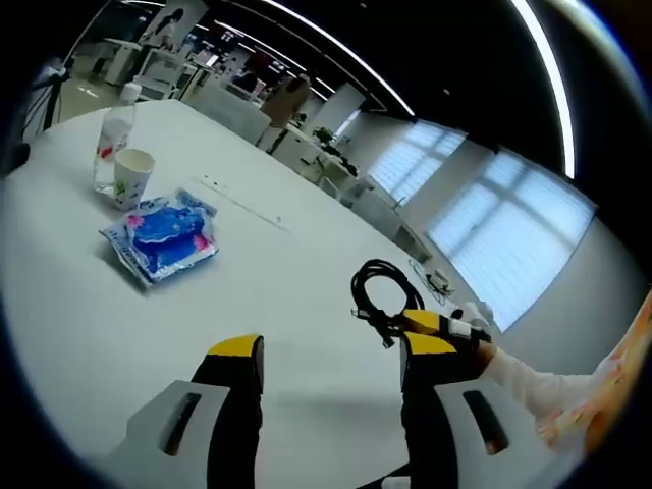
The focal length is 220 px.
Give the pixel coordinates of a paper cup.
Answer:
(132, 178)

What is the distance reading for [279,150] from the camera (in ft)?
9.547

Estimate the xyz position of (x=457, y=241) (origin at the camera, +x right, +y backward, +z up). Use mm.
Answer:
(1526, -2290, 9)

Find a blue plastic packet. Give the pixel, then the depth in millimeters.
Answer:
(164, 234), 224 millimeters

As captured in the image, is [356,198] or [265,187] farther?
[356,198]

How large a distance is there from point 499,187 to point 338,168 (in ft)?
8.420

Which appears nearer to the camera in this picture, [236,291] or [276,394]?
[276,394]

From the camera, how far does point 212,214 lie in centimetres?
34.4

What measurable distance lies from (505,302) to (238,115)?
263.1cm

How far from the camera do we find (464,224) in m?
2.301

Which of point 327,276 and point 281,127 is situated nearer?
point 327,276

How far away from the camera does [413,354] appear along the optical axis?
0.273ft

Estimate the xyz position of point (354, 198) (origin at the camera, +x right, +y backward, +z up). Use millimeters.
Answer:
(291, -2790, 587)

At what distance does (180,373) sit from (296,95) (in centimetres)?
285.1

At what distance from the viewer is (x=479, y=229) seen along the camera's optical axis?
2.114 m

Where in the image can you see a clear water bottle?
(114, 134)

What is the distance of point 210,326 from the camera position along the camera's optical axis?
0.742 ft

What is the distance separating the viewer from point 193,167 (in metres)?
0.437

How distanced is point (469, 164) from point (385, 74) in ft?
7.923

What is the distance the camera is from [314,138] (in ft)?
11.275
